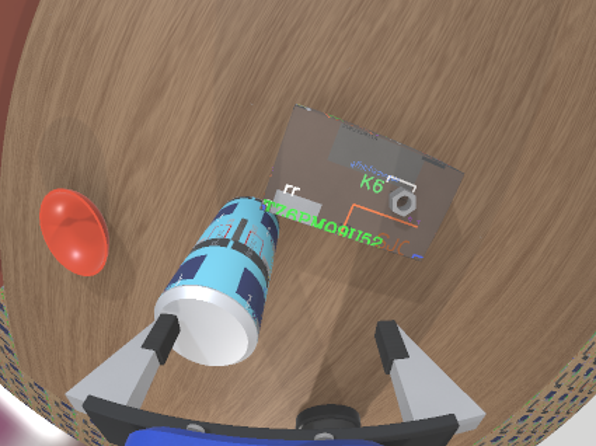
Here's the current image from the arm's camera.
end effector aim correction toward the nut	8.2 centimeters to the right, 2.9 centimeters up.
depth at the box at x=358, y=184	19.8 centimeters.
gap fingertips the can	3.1 centimeters.
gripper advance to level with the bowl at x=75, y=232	13.7 centimeters.
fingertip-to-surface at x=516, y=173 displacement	21.1 centimeters to the right, 4.4 centimeters up, 13.0 centimeters forward.
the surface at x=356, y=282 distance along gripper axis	13.6 centimeters.
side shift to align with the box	4.8 centimeters to the right.
